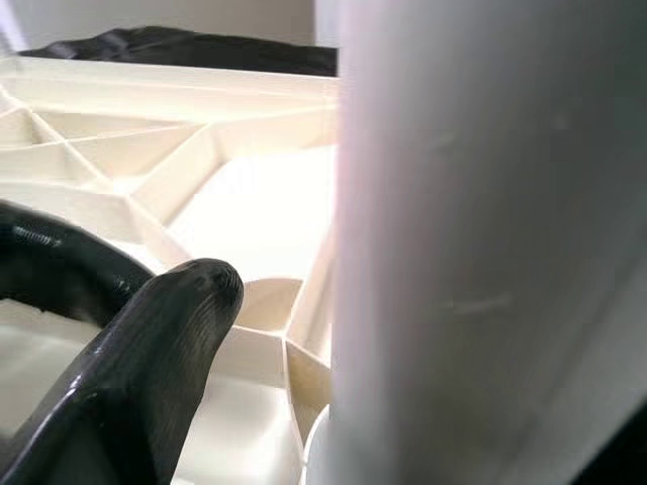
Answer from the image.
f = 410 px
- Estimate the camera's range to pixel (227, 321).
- Approximately 8.7 cm
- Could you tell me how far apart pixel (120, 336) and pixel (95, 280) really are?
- Approximately 4.7 cm
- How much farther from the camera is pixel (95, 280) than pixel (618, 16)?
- Approximately 3.4 cm
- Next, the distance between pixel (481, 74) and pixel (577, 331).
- Approximately 4.1 cm
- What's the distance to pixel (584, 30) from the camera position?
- Approximately 7.0 cm
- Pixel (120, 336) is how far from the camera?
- Approximately 6.3 cm
